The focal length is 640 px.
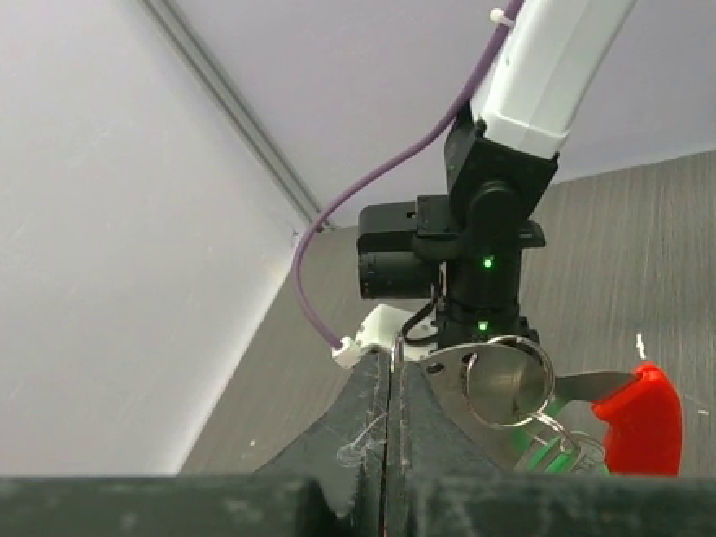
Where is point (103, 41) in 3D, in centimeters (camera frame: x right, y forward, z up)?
(-32.2, 83.8, 28.7)

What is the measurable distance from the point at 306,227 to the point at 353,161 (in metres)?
0.159

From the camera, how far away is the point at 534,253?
739 millimetres

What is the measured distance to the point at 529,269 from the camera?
0.723m

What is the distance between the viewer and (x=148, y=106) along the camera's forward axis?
2.885ft

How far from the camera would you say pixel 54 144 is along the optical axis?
76.9cm

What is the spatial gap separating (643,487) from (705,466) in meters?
0.512

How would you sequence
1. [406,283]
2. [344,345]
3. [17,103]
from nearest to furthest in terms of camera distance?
[406,283]
[344,345]
[17,103]

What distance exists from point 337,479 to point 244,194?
944mm

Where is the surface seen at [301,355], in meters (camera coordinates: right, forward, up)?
(-0.073, 0.839, -0.115)

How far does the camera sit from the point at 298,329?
2.906 feet

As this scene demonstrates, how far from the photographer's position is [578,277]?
67.3 cm

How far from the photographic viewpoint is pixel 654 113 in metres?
0.762

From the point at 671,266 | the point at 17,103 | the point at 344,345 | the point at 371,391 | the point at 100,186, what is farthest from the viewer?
the point at 100,186

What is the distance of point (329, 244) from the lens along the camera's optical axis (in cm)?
101.1

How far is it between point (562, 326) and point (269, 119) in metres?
0.570

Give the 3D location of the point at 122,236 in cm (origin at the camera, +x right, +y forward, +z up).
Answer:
(-29.5, 82.3, 3.9)

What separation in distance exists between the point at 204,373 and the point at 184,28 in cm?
48.1

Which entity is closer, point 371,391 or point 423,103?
point 371,391

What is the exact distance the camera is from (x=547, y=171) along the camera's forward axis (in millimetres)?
389

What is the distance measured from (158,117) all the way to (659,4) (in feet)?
2.091

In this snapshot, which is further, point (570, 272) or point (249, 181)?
point (249, 181)
